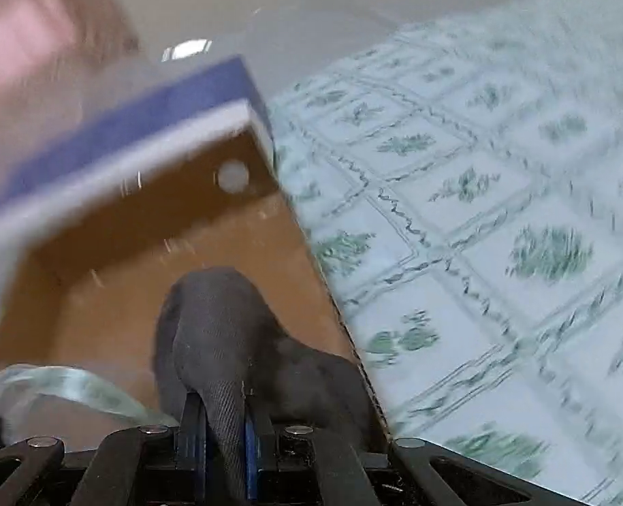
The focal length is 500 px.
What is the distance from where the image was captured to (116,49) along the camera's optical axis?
1.75m

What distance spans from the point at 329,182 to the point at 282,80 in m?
0.31

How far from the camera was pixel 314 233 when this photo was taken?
0.36 metres

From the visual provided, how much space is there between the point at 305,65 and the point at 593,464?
0.62m

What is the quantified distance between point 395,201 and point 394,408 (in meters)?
0.17

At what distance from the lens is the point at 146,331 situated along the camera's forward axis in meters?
0.34

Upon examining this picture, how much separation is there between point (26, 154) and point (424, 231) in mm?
949

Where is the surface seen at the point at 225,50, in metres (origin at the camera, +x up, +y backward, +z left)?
(0.397, -0.934, 0.156)

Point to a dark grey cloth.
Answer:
(225, 332)

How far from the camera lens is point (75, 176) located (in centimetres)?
48.8

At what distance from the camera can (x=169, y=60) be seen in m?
1.08

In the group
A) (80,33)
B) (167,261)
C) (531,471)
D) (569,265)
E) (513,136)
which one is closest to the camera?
(531,471)

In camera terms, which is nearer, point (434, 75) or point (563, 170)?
point (563, 170)

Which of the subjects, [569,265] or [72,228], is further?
[72,228]

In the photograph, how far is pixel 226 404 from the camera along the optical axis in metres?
0.11

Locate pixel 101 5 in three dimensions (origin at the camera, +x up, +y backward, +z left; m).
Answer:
(0.950, -1.638, 0.745)

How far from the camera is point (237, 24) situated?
3.720 feet

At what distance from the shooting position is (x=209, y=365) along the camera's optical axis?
0.12 m
